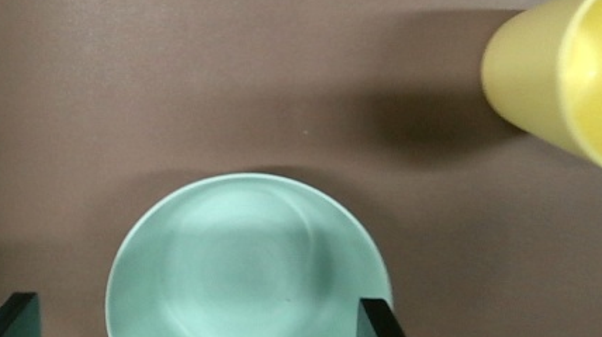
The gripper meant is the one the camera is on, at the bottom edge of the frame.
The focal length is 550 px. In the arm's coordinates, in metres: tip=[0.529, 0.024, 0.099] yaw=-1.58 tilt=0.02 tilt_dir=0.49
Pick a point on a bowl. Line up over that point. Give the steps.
Bowl: pixel (237, 284)
Spot straight below the gripper: (214, 237)
Error right in the picture ≈ 0.010 m
Error up in the picture ≈ -0.024 m
Picture right, in the arm's axes = (cos(yaw), sin(yaw)) = (cos(-1.58), sin(-1.58)) = (-0.009, -1.000)
Picture up, in the arm's axes = (-sin(yaw), cos(yaw)) = (1.000, -0.009)
Move = error right * picture right + error up * picture up = 0.010 * (-0.009, -1.000) + (-0.024) * (1.000, -0.009) = (-0.024, -0.010) m
Goal = tip + move = (0.529, 0.024) + (-0.024, -0.010) = (0.505, 0.014) m
Distance to move = sqrt((-0.024)^2 + (-0.010)^2) = 0.026 m
Already lined up (within 0.02 m)? 0.026 >= 0.02, so no
